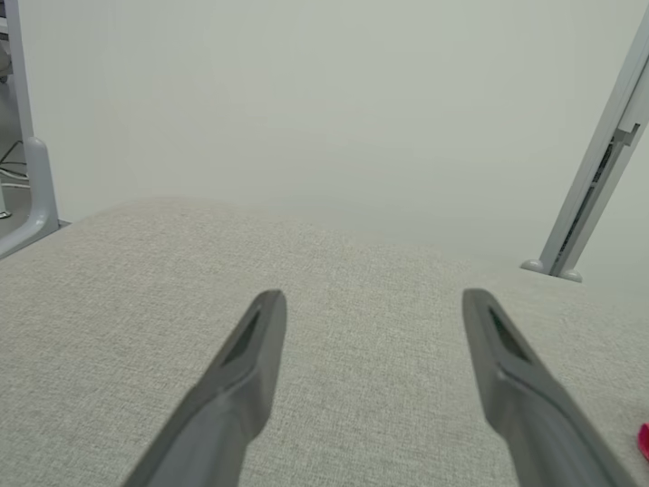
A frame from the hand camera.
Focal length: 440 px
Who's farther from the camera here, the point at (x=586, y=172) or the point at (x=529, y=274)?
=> the point at (x=586, y=172)
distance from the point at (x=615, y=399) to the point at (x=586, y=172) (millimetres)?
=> 547 millimeters
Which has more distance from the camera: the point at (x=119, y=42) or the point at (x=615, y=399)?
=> the point at (x=119, y=42)
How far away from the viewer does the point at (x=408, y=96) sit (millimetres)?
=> 724 millimeters
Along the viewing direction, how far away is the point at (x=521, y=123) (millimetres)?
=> 694 millimeters
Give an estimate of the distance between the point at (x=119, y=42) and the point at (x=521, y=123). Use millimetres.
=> 694 millimeters
